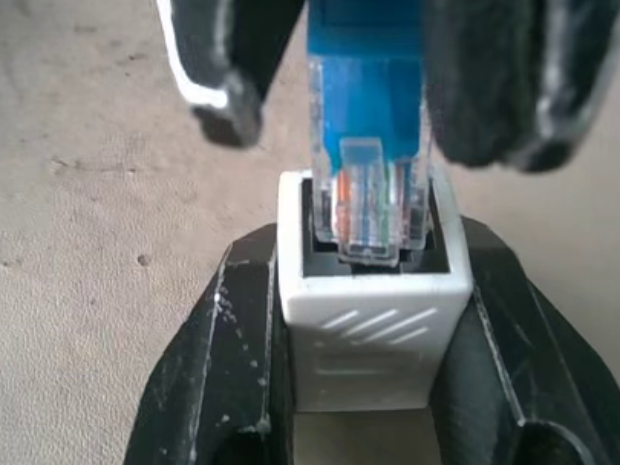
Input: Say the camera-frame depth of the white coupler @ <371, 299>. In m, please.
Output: 0.068 m.
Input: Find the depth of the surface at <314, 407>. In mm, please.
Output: 76 mm.
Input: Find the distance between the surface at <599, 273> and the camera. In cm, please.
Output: 10.8 cm.
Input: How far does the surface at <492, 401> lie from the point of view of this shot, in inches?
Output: 2.5 in.
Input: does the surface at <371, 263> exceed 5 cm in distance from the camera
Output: Yes.
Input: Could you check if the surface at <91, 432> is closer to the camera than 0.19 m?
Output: Yes.
